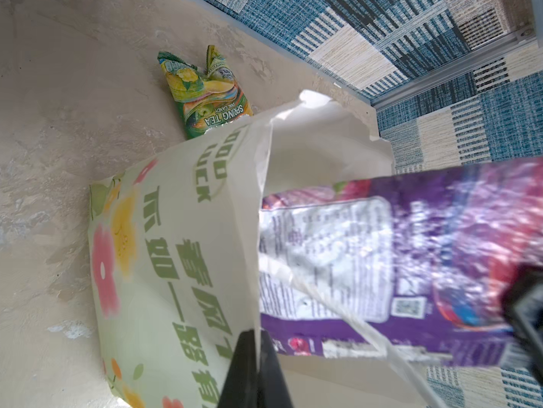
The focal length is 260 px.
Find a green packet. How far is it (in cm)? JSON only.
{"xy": [211, 102], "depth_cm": 37.3}
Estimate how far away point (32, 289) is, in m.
0.250
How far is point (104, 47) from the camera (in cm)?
32.7
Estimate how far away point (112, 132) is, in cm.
31.7
